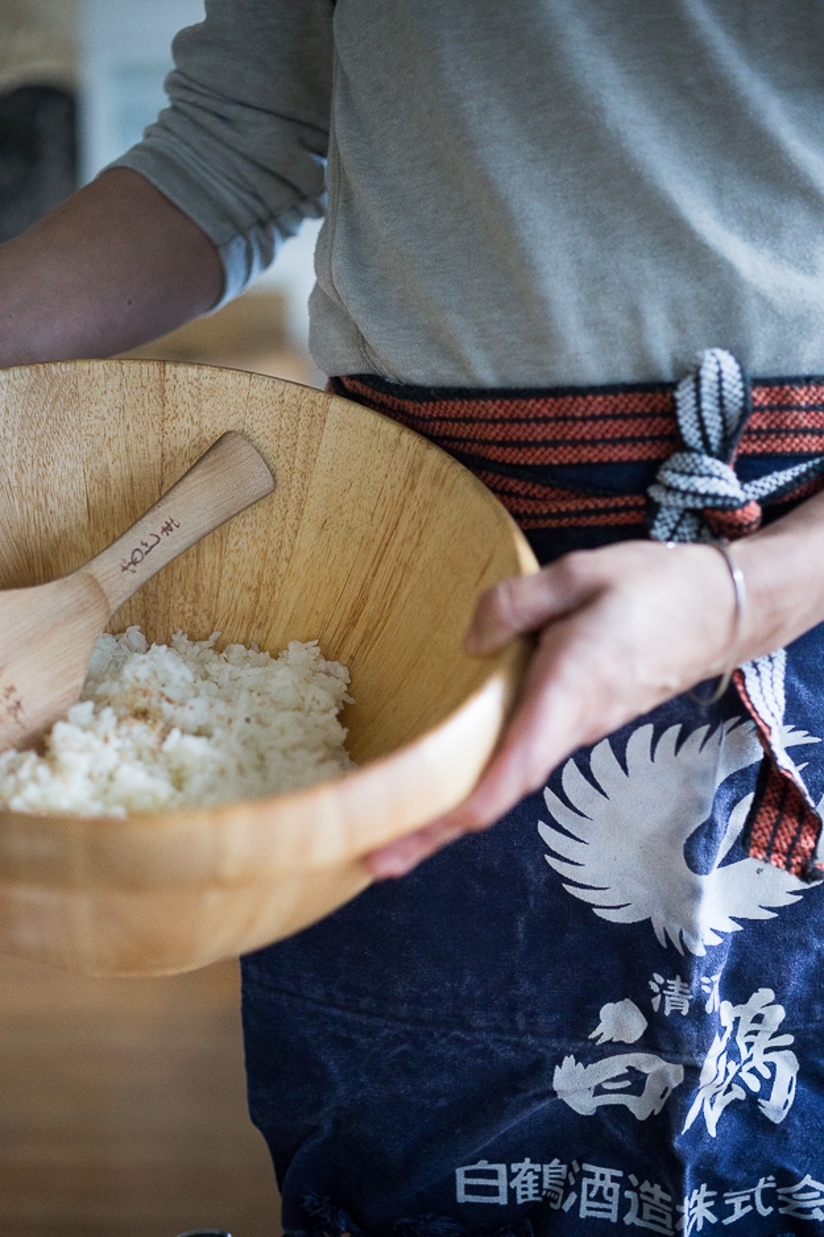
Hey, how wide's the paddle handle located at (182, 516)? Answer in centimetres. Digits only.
2.3
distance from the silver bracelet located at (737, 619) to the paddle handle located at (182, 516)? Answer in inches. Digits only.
8.9
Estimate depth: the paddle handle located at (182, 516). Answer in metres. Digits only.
0.628
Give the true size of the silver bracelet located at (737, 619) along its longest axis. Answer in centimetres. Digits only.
5.9
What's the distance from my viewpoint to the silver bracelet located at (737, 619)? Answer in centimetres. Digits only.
55.2
